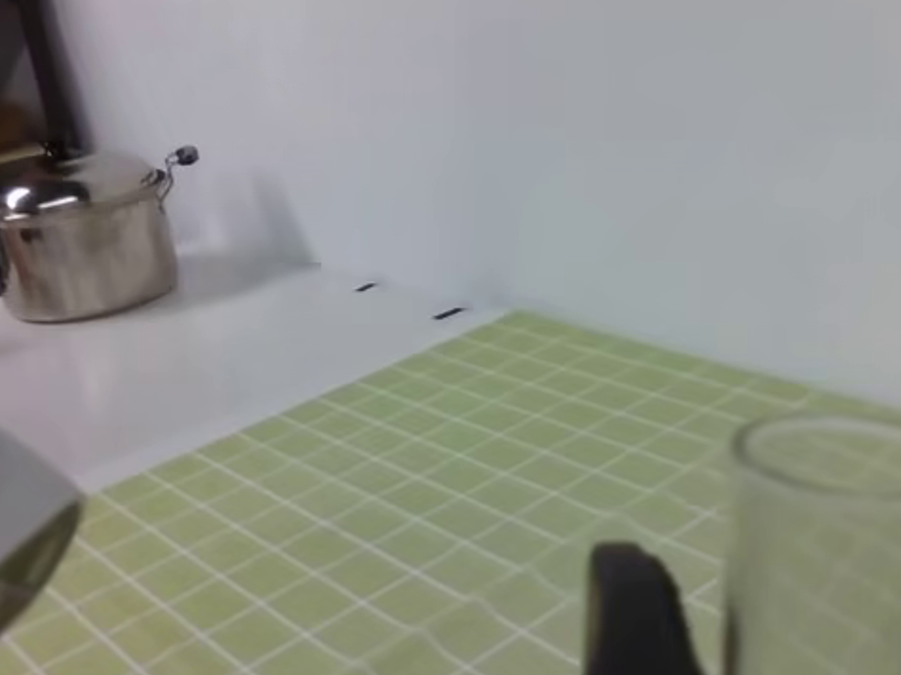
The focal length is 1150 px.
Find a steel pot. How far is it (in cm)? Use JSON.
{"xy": [73, 229], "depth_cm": 125.9}
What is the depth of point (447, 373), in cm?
97.3
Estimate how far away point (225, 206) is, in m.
1.470
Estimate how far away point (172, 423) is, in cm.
96.0
